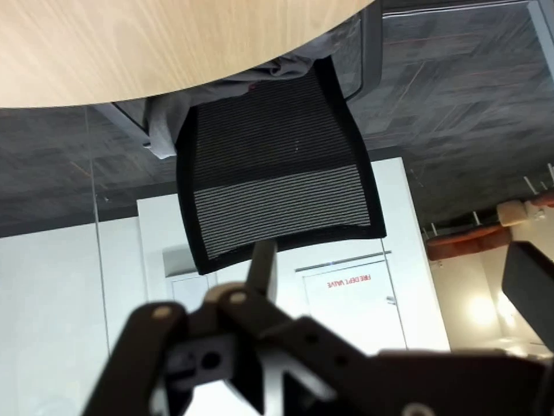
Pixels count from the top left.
<question>Tell me the distance from the viewpoint to pixel x=244, y=74.
(1) 1.02 metres (2) 0.66 metres (3) 1.57 metres</question>
<answer>(1) 1.02 metres</answer>
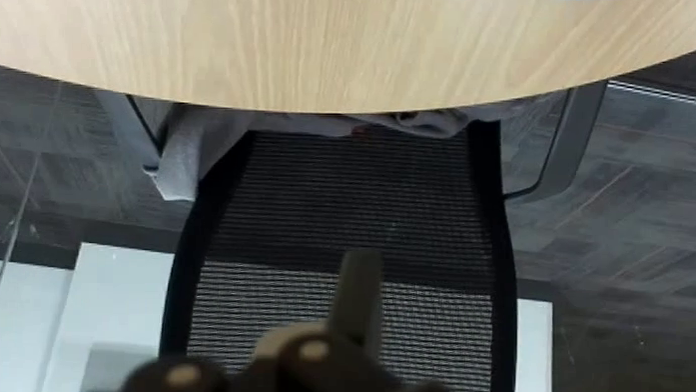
<question>Tell me the distance from the viewpoint to pixel x=467, y=30.
(1) 0.32 metres (2) 0.22 metres (3) 0.48 metres (4) 0.15 metres</question>
<answer>(3) 0.48 metres</answer>
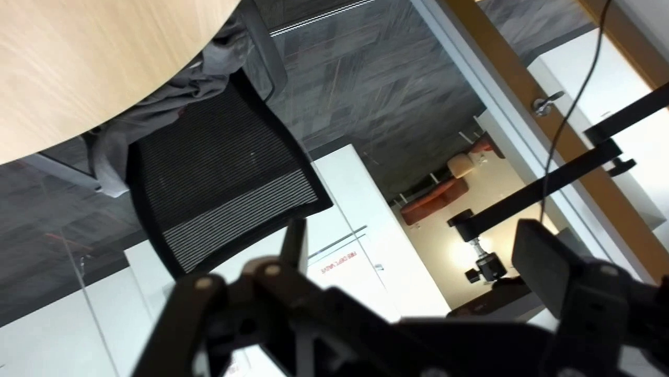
<question>Tell me the distance from the viewpoint to the black mount located at x=509, y=207.
(1) 0.53 metres (2) 0.84 metres (3) 0.34 metres</question>
<answer>(1) 0.53 metres</answer>
